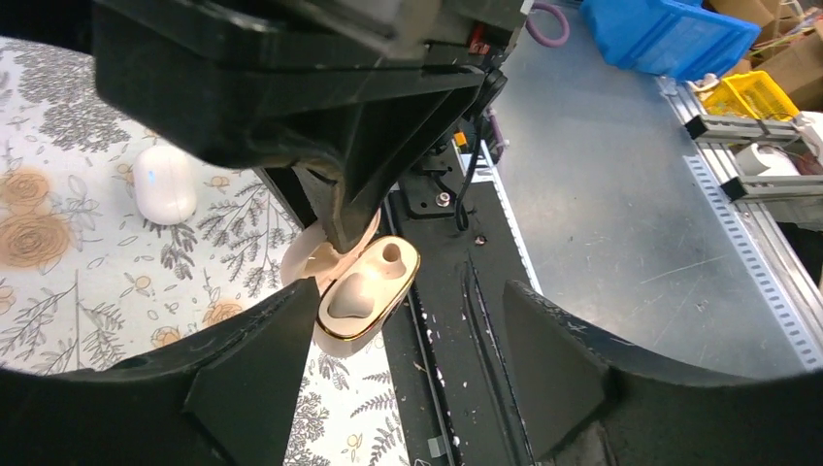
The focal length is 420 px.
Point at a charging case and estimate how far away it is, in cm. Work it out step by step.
Position in the image: (364, 277)
Edge pixels: (299, 235), (388, 316)
Size in pixels = √((388 − 299)² + (316 − 235)²) = 120 px
Actual size ≈ 4.4 cm
Distance from the camera = focal length × actual size / size in pixels = 420 × 4.4 / 120 = 15.4 cm
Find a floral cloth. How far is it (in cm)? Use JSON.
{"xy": [118, 282], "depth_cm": 29.1}
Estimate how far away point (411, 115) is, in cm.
11.4
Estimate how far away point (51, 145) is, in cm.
31.6
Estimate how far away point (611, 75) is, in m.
0.639
